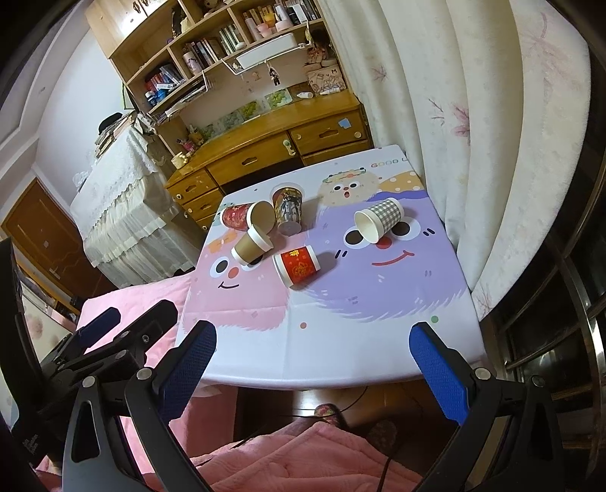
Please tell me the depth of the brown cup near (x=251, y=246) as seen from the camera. The brown cup near (x=251, y=246) sits about 67.6 centimetres away.
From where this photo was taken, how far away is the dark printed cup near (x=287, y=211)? Around 68.7 centimetres.
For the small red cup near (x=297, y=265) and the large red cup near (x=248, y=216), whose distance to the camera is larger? The more distant is the large red cup.
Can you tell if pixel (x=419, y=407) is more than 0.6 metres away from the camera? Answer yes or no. Yes.
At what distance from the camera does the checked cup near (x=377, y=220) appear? Around 53.3 centimetres.
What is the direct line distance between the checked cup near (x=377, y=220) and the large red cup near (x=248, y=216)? Around 40.3 centimetres, point to point.
